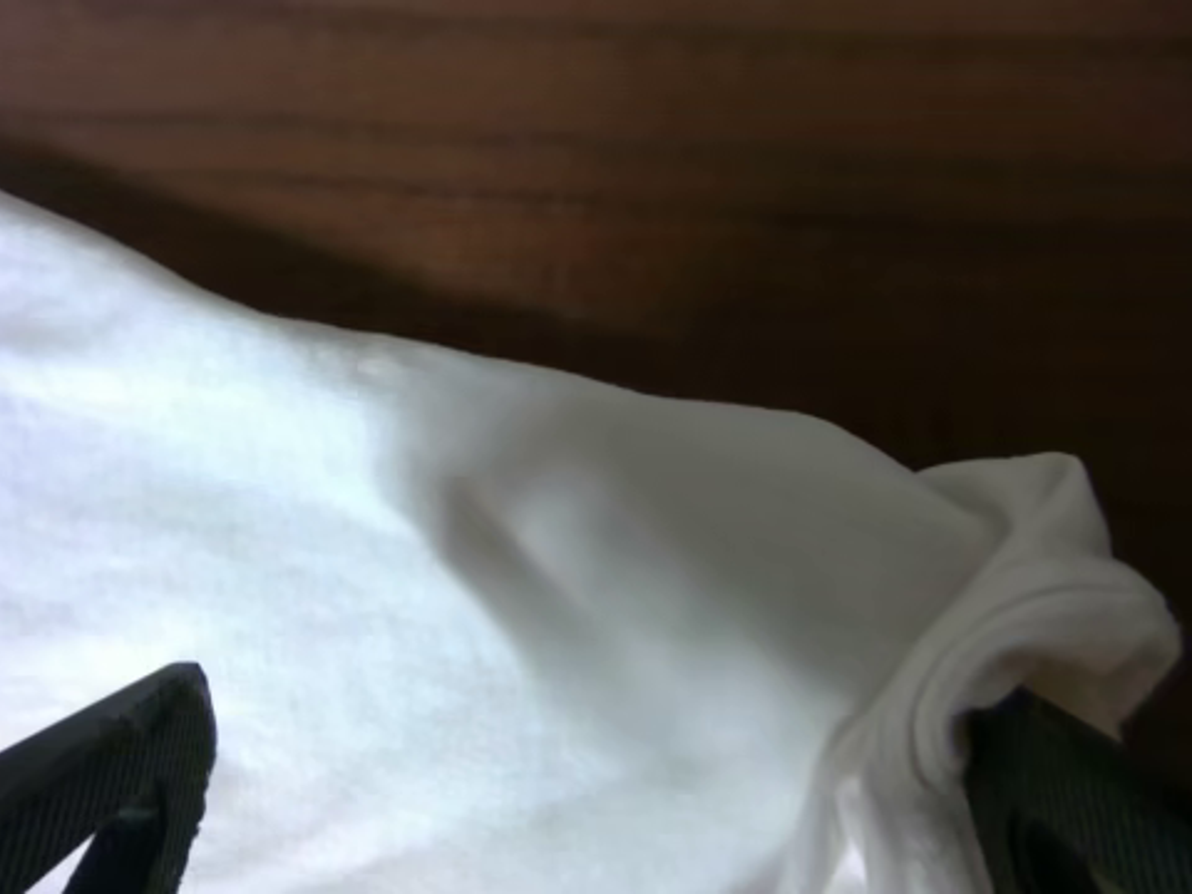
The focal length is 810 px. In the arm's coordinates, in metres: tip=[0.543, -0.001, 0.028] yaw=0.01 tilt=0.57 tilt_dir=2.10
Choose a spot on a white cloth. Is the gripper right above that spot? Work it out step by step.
White cloth: at (599, 624)
Spot straight below the gripper: (636, 693)
Error right in the image ≈ -0.005 m
Error up in the image ≈ 0.009 m
Image right, in the arm's axes = (cos(yaw), sin(yaw)) = (cos(0.01), sin(0.01)) = (1.000, 0.010)
Image up, in the arm's axes = (-sin(yaw), cos(yaw)) = (-0.010, 1.000)
Move = error right × image right + error up × image up = -0.005 × (1.000, 0.010) + 0.009 × (-0.010, 1.000) = (-0.005, 0.009) m
Goal = tip + move = (0.543, -0.001) + (-0.005, 0.009) = (0.538, 0.008) m
Distance to move = √((-0.005)² + 0.009²) = 0.010 m
Lined up (within 0.02 m)? 0.010 < 0.02, so yes
